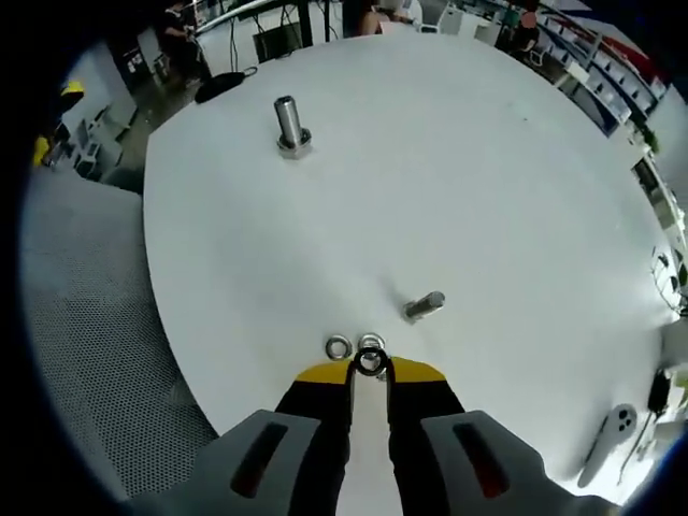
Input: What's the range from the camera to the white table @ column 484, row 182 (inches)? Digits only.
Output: 8.1
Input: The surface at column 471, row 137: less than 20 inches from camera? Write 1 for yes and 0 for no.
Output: 1
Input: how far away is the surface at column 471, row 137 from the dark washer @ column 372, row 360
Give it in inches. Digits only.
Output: 10.7
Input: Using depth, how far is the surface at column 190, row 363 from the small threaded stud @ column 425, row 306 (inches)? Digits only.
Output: 7.7
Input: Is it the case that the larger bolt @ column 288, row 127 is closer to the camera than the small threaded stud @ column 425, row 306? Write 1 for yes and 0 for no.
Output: 0
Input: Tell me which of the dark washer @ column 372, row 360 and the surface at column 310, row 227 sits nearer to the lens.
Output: dark washer @ column 372, row 360
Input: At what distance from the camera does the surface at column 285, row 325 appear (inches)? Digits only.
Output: 6.2
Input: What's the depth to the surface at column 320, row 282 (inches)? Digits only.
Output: 6.7
